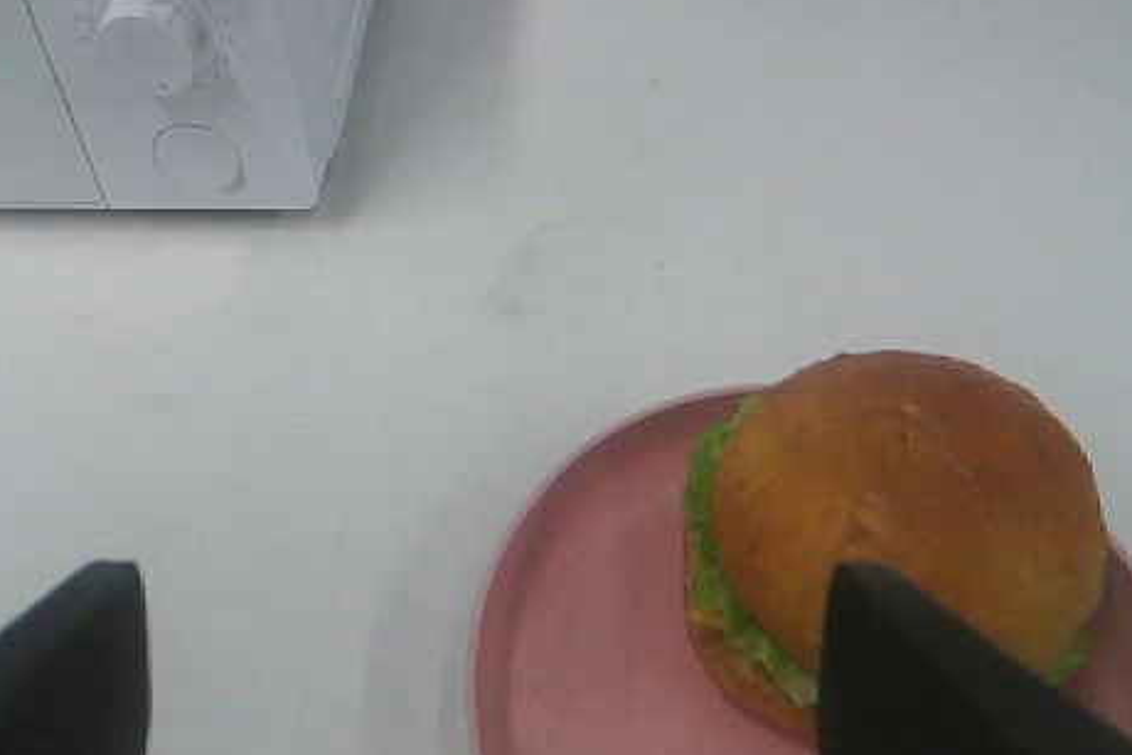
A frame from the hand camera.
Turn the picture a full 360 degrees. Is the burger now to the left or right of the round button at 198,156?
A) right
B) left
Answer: A
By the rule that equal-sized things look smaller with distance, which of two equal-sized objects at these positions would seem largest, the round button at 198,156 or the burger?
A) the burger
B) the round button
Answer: A
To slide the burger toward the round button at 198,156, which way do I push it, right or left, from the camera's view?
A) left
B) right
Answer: A
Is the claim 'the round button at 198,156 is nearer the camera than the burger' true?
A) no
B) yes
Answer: A
